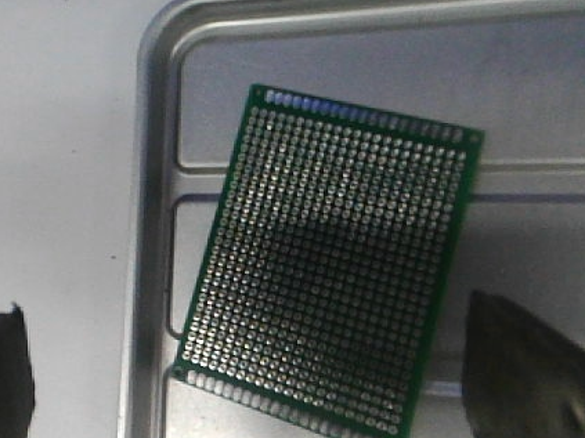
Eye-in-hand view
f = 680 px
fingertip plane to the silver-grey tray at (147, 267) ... 6 cm
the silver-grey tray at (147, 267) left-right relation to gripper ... Left
